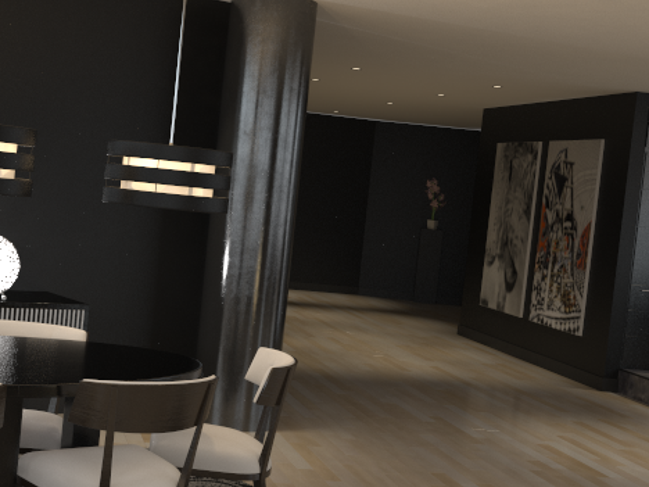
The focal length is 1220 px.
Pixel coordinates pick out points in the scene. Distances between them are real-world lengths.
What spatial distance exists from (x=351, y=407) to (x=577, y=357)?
355 cm

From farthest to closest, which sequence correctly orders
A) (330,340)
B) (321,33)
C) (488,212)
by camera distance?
1. (488,212)
2. (330,340)
3. (321,33)

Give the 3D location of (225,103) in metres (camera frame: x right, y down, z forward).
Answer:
(-0.63, -0.88, 7.71)

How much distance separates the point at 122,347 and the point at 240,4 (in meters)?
2.95

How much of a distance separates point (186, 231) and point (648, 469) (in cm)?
335

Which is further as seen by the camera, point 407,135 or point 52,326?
point 407,135

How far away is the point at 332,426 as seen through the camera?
817 cm

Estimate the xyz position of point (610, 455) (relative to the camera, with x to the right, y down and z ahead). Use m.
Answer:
(1.90, 1.41, 8.19)

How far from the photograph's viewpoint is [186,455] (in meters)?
5.14

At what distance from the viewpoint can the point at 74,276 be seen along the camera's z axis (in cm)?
762

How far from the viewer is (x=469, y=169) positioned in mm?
19023

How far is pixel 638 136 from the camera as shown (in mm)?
11137

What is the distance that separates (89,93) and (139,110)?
361 millimetres

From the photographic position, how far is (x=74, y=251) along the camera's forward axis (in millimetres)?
7607

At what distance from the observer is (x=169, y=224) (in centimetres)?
799

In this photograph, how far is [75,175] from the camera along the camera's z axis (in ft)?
24.8

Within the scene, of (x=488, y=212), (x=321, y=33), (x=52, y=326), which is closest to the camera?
(x=52, y=326)

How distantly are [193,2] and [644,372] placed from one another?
562cm

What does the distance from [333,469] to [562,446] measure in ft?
7.01

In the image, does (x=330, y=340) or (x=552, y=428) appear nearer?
(x=552, y=428)

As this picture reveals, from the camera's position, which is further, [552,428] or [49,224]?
[552,428]

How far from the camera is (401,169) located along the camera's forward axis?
19070mm

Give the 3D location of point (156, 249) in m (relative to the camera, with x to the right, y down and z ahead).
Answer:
(-1.10, 0.04, 7.95)
